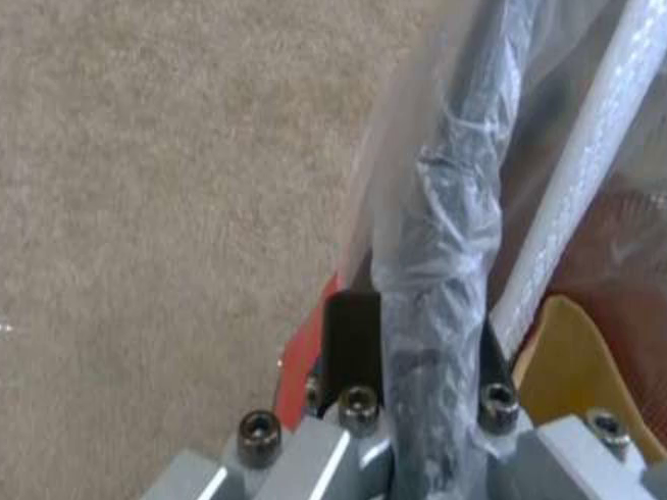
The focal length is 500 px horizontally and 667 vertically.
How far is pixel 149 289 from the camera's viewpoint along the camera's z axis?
16.53 inches

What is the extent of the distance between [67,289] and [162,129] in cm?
14.2

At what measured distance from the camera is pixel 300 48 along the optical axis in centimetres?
56.3

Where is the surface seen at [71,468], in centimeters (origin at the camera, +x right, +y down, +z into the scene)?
(-18.8, 11.9, 35.8)

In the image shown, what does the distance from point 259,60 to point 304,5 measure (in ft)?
0.295

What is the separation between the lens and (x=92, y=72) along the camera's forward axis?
473 millimetres

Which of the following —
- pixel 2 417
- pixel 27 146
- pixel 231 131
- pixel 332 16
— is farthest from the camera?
pixel 332 16

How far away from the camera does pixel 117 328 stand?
40.2 centimetres

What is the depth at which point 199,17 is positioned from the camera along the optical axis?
1.752 ft

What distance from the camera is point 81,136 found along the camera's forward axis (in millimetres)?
448

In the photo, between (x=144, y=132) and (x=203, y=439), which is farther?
(x=144, y=132)

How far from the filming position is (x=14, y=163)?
0.422 meters

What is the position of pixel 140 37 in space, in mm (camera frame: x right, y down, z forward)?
(-190, -157, 503)

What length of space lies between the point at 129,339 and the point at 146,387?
3.3cm

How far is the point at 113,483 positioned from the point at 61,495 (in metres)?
0.034

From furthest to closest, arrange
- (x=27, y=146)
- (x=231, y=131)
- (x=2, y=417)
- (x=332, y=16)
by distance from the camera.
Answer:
(x=332, y=16), (x=231, y=131), (x=27, y=146), (x=2, y=417)

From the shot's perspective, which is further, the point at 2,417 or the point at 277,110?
the point at 277,110

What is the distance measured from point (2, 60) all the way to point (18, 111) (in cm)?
4.2

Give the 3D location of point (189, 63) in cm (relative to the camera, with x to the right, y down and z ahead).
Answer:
(-14.4, -13.9, 51.0)

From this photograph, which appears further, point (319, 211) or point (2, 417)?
point (319, 211)

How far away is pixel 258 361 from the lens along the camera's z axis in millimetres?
427

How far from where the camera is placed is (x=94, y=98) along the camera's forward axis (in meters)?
0.465

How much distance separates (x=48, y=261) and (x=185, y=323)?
0.367ft
